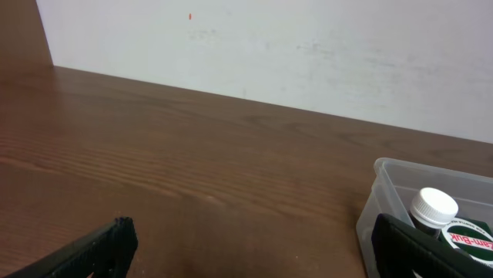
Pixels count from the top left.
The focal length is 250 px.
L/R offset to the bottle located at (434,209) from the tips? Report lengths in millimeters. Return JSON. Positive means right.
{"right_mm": 149}
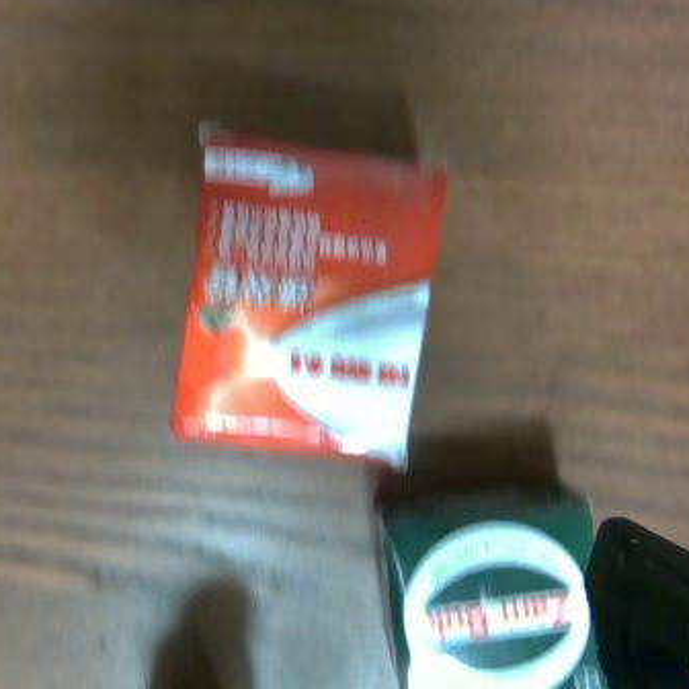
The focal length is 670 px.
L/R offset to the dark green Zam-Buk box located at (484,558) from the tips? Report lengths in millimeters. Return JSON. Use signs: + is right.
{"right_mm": 69}
